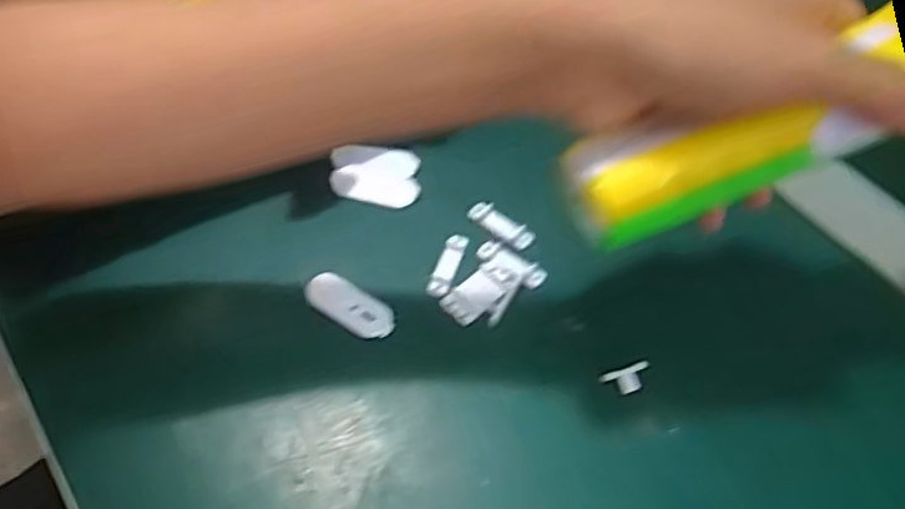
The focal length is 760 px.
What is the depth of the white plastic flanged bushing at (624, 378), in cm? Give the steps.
Edges: (599, 382), (649, 364)
True size ≈ 2.5 cm
Apparent size = √((649 − 599)² + (382 − 364)²) = 53 px
Distance = focal length × true size / apparent size = 760 × 2.5 / 53 = 35.8 cm
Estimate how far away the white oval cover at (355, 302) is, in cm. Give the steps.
Edges: (308, 282), (391, 334)
True size ≈ 5.1 cm
Apparent size = √((391 − 308)² + (334 − 282)²) = 98 px
Distance = focal length × true size / apparent size = 760 × 5.1 / 98 = 39.6 cm
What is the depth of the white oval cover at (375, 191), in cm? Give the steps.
Edges: (329, 179), (419, 197)
True size ≈ 5.3 cm
Apparent size = √((419 − 329)² + (197 − 179)²) = 92 px
Distance = focal length × true size / apparent size = 760 × 5.3 / 92 = 43.8 cm
